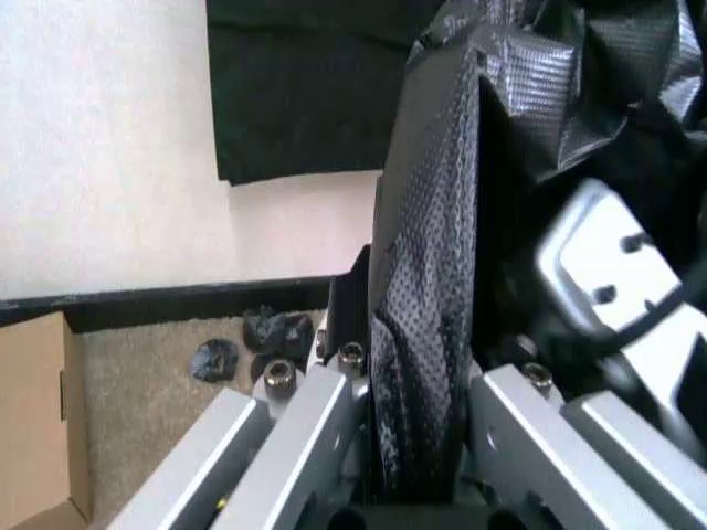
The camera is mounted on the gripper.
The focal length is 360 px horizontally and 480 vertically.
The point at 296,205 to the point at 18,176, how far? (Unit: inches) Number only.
11.3
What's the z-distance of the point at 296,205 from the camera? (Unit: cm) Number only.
47.1
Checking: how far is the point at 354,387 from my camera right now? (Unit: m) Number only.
0.091
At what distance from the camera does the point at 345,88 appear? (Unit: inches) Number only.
13.8
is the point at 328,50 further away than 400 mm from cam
No.
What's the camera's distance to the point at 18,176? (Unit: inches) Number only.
13.9
